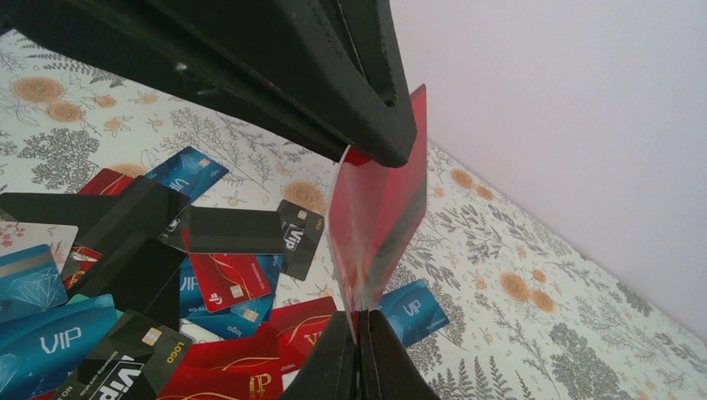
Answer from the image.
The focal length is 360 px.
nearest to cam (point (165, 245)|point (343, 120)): point (343, 120)
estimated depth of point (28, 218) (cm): 27.9
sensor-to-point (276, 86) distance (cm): 6.4
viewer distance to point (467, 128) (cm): 54.2
